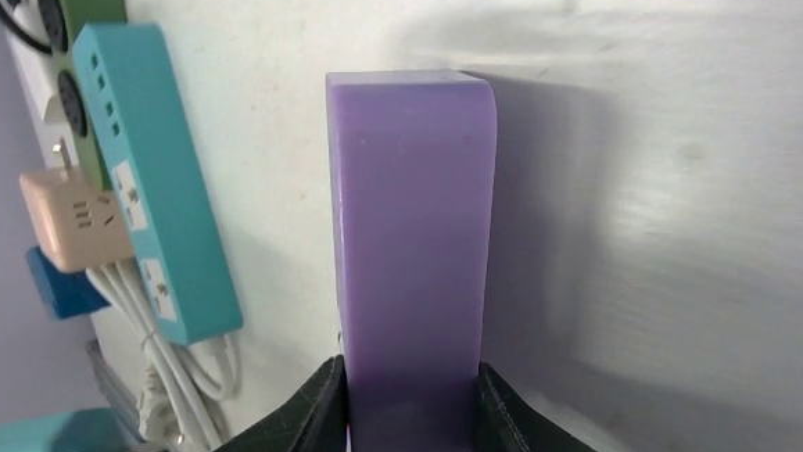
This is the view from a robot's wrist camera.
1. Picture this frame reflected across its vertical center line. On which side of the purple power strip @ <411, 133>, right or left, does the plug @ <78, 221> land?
right
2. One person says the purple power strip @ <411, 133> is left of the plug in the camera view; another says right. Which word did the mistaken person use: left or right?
left
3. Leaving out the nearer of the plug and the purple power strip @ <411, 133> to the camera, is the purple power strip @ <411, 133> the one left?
no
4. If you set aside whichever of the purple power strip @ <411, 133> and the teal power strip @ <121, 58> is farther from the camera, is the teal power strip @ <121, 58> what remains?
no
